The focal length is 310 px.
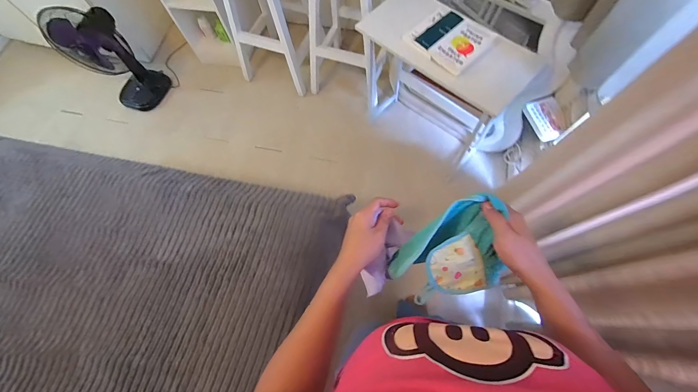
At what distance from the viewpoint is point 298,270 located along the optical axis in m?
0.754

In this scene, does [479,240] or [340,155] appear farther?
[340,155]

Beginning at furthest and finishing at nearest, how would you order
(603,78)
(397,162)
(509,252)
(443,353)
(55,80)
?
(55,80) > (397,162) > (603,78) > (509,252) > (443,353)

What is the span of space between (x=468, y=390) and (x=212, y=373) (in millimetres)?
630

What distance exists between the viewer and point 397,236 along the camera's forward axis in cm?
49.1

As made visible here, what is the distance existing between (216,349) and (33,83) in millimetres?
2071

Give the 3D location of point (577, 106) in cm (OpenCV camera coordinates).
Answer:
(71.3, -28.1, 96.0)

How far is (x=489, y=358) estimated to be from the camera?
11.03 inches

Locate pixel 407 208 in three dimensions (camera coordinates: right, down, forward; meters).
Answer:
(0.272, 0.058, 1.436)

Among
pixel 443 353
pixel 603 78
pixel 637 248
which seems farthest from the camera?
pixel 603 78

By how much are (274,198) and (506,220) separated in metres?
0.580

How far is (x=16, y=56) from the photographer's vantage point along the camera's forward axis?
178.3 cm

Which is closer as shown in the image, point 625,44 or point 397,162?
point 625,44

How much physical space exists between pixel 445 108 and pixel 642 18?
2.485 feet

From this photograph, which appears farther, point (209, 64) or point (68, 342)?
point (209, 64)

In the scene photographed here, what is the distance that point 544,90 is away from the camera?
1091 mm

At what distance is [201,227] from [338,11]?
127.3 centimetres

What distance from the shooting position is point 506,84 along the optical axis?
3.086 feet

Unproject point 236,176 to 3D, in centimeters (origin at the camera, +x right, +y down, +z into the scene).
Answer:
(-55.2, -9.7, 150.1)

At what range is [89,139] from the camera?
5.192 ft

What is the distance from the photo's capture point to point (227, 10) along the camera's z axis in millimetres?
1369

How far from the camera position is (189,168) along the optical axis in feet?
4.964

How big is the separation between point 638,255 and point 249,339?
32.39 inches
